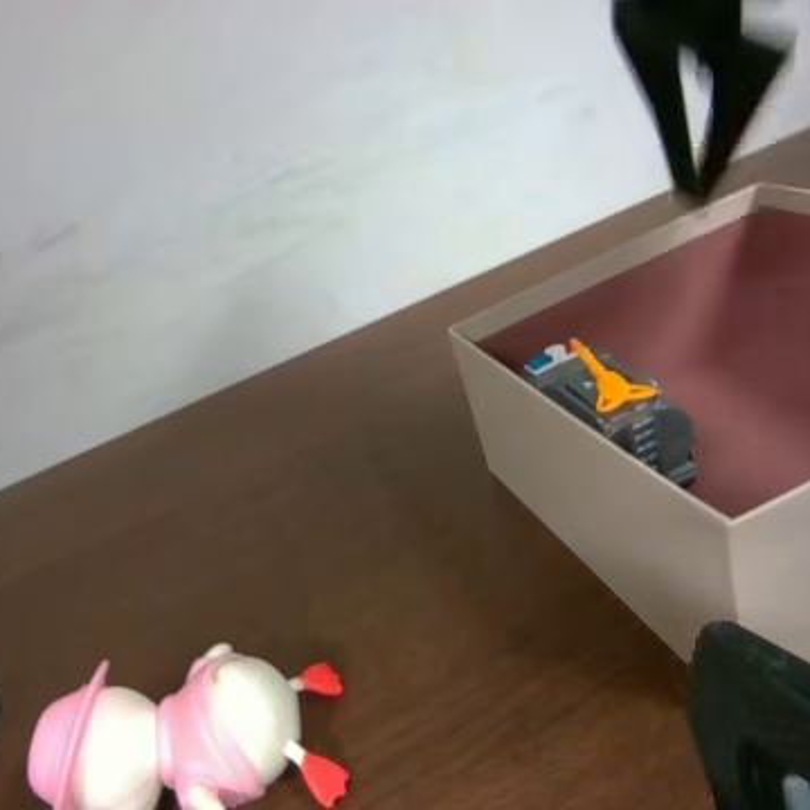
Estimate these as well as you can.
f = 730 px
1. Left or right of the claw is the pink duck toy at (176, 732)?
Left!
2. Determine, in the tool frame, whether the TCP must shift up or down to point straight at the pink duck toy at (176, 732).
The gripper should go down.
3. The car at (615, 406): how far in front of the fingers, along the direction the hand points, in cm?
About 20.7cm along the axis.
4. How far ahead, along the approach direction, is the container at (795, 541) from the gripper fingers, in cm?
11.4cm in the pointing direction.
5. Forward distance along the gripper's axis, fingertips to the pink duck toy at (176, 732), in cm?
Approximately 12.5cm.
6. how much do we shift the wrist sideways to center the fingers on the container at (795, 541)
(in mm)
For the container at (795, 541): 140mm right.
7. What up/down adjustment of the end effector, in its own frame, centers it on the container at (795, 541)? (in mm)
Go 64mm down.
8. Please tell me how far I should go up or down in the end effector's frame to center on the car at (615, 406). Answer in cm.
It's 6.3cm down in the gripper's frame.
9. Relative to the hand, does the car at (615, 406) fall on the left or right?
I'm going with right.
